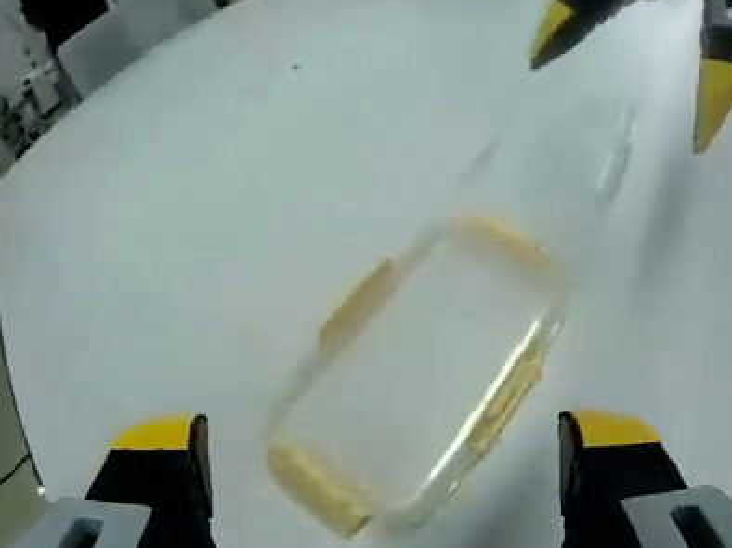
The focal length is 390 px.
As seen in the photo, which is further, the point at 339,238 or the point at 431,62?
the point at 431,62

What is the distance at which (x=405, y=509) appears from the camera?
0.17 metres

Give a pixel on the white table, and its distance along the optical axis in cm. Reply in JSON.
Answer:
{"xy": [205, 158], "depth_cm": 38.3}

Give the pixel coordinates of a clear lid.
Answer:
[591,166]

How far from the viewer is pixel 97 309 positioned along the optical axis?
0.29 metres

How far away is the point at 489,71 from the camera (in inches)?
14.70

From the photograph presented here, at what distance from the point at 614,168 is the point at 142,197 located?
18.05 inches

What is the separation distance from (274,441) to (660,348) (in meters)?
0.23

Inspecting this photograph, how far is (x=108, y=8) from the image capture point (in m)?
1.42

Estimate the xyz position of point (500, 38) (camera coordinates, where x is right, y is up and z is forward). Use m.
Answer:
(0.173, 0.300, 0.420)

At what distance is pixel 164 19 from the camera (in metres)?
0.75

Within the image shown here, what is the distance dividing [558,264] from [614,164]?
11.9 cm

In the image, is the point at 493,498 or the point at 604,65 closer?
the point at 493,498

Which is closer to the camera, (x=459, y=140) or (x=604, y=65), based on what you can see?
(x=459, y=140)

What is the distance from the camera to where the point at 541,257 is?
23.7 cm

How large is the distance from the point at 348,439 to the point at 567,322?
14.2 centimetres

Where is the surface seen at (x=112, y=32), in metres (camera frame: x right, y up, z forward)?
(-0.628, 0.558, 0.671)

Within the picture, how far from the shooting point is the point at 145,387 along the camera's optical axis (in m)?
0.24

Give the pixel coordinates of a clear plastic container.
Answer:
(413, 368)

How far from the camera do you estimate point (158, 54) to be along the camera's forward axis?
0.72 metres
